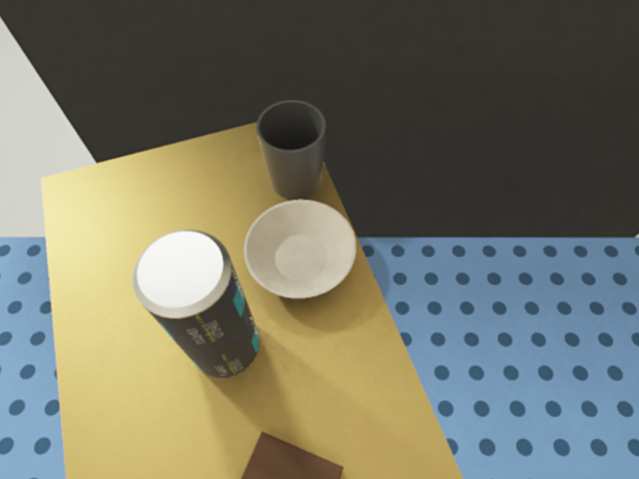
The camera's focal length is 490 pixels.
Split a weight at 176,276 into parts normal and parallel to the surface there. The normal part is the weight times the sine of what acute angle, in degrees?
90°.
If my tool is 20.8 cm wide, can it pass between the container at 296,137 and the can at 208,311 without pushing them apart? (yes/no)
No.
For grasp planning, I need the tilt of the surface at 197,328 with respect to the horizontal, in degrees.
90°.
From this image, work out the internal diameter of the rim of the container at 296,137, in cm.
5.1 cm.
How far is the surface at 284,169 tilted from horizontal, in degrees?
87°.
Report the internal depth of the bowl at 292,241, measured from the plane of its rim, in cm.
1.8 cm.
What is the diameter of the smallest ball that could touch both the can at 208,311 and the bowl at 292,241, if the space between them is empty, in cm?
2.2 cm.
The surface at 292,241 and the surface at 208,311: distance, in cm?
16.7 cm.
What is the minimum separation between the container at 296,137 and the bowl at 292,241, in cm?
1.5 cm.
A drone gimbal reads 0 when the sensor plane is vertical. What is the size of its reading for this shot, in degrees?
60°.
